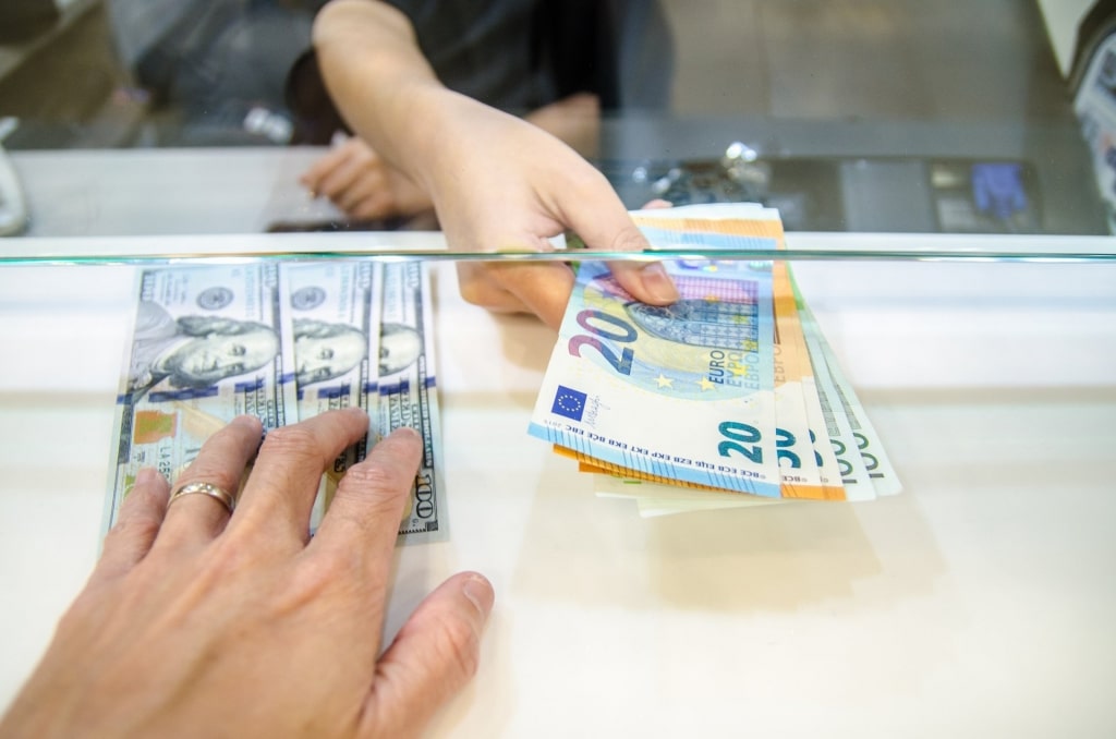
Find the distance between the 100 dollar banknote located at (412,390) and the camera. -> about 36.9 cm
